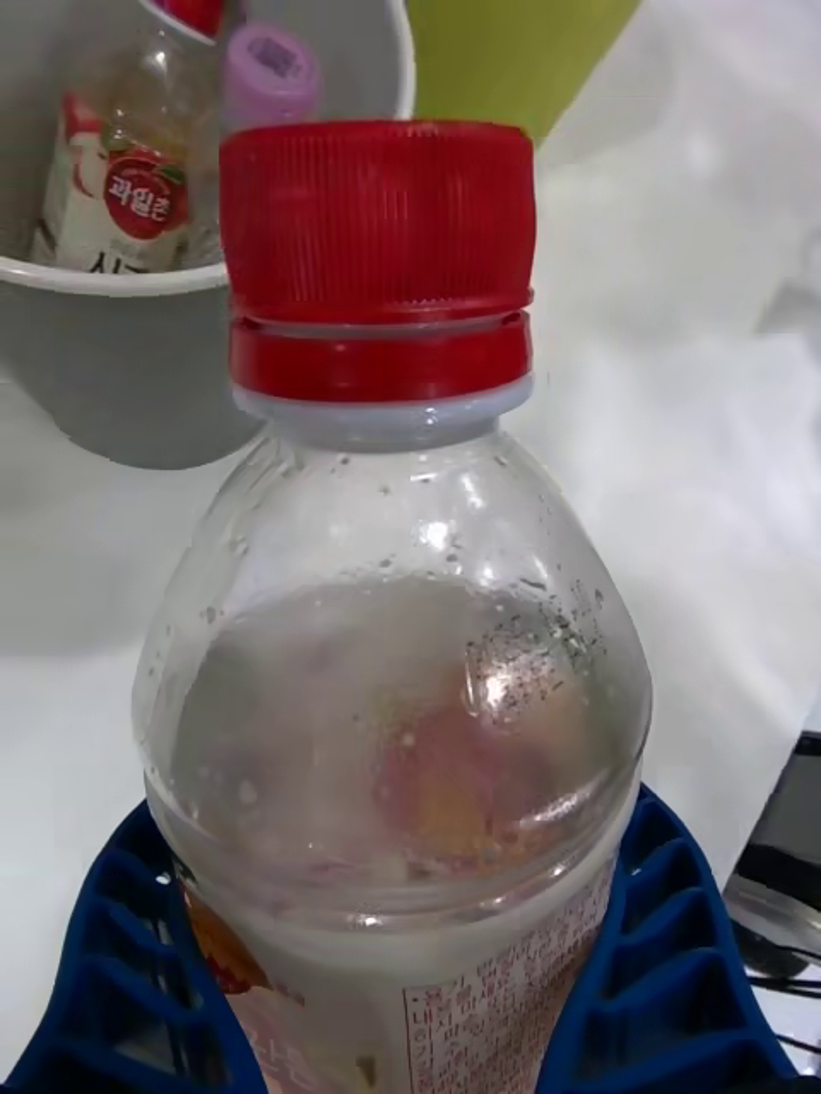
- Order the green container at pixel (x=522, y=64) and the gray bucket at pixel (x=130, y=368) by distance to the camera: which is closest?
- Measured from the camera, the closer of the green container at pixel (x=522, y=64) and the gray bucket at pixel (x=130, y=368) is the gray bucket.
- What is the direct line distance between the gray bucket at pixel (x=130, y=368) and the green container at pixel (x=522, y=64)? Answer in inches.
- The Euclidean distance from the gray bucket at pixel (x=130, y=368) to the green container at pixel (x=522, y=64) measures 11.7 in.
